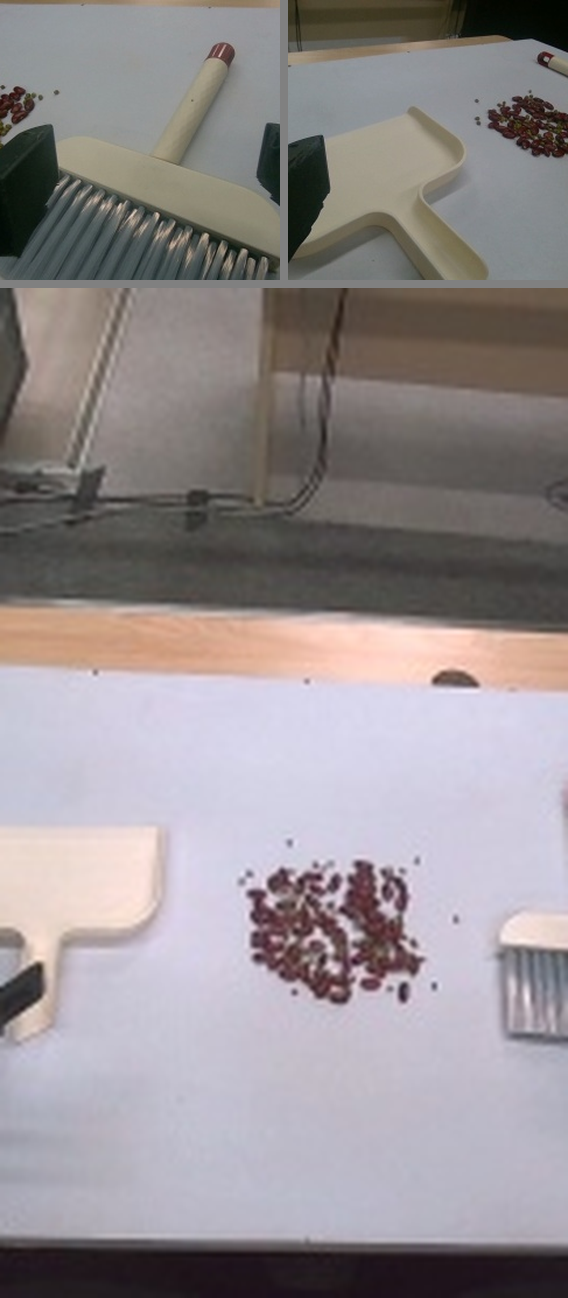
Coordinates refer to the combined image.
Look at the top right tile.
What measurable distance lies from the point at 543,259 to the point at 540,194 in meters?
0.062

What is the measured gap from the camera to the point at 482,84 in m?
0.388

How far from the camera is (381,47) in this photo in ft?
1.694

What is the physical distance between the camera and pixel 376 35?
152.5cm

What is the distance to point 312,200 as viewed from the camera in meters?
0.078

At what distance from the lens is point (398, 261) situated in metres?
0.153

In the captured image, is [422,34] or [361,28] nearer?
[361,28]

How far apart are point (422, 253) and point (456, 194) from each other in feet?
0.230

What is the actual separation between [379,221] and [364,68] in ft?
0.885

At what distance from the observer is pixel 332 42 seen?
1.424m

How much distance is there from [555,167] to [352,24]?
146.2 cm

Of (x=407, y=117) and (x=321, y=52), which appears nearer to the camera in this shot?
(x=407, y=117)

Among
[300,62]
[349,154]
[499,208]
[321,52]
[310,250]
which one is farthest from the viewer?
[321,52]

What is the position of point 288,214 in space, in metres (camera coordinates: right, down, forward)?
(-0.037, 0.020, 0.066)

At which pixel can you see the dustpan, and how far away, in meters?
[380,169], 0.211 meters

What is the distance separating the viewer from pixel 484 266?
14.6 cm

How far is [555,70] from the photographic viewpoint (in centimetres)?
49.4

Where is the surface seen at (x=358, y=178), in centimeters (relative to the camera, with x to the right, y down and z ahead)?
(-5.5, 3.1, 19.9)
